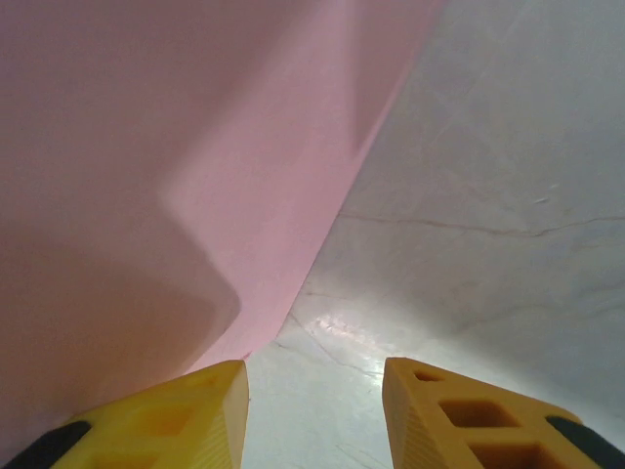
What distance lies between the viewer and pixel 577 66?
87mm

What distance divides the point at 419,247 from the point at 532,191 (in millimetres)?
32

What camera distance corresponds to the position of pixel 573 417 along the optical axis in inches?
2.48

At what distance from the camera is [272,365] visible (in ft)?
0.482

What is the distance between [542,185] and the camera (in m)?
0.093

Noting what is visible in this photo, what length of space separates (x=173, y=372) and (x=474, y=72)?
109 millimetres

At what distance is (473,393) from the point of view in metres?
0.071

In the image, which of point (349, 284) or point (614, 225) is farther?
point (349, 284)

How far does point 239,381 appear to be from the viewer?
0.282 ft

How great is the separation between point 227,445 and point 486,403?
0.050m

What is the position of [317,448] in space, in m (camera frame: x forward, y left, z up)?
(0.140, -0.004, -0.078)

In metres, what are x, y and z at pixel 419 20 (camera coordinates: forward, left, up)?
(0.102, -0.030, 0.058)

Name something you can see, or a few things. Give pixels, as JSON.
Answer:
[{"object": "paper box", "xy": [147, 148]}]

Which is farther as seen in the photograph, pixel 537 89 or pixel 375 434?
pixel 375 434

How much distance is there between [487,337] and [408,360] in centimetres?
3.1

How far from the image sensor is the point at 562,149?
0.295 feet

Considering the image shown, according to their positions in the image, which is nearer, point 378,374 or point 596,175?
point 596,175

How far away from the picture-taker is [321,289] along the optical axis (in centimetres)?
13.1
